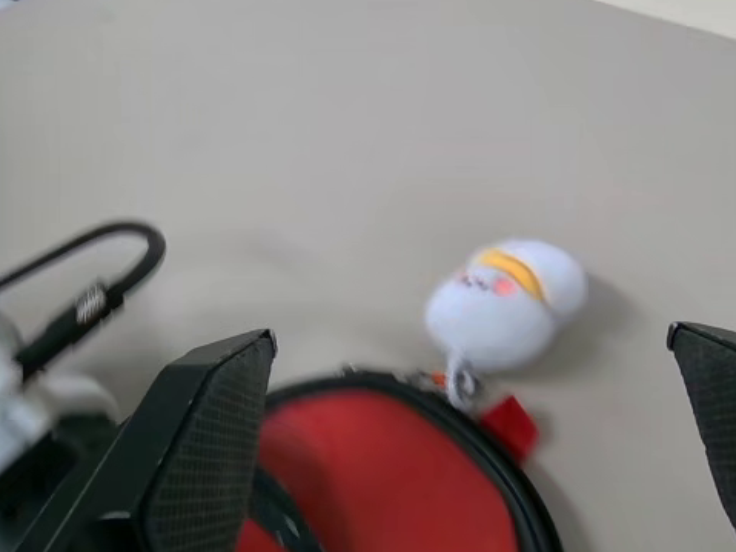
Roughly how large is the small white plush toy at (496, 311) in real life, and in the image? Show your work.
Real span ≈ 6.8 cm
Edges: (439, 346), (577, 263)
Span in the image = √((577 − 439)² + (346 − 263)²) = 161 px
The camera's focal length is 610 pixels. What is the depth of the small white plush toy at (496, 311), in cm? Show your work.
Distance from the camera = focal length × real span / span in the image = 610 × 6.8 / 161 = 25.8 cm
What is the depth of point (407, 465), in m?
0.23
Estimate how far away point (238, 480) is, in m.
0.09
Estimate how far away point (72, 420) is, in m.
0.18
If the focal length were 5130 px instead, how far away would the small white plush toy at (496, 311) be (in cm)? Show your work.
Distance from the camera = focal length × real span / span in the image = 5130 × 6.8 / 161 = 216.7 cm
